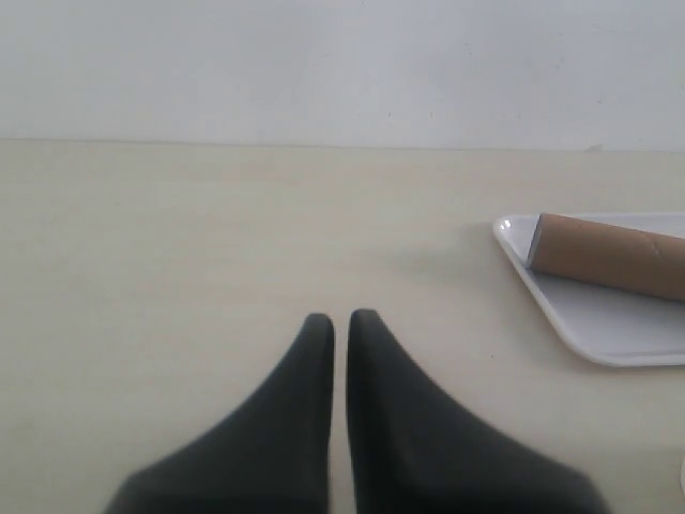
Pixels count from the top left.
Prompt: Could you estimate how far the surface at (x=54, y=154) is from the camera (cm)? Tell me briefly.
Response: The surface at (x=54, y=154) is at a depth of 62.9 centimeters.

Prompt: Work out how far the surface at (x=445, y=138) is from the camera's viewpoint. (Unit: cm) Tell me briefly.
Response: The surface at (x=445, y=138) has a depth from the camera of 68.2 centimeters.

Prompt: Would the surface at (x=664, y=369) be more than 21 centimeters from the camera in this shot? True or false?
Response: True.

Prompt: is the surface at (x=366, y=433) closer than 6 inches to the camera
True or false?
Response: True.

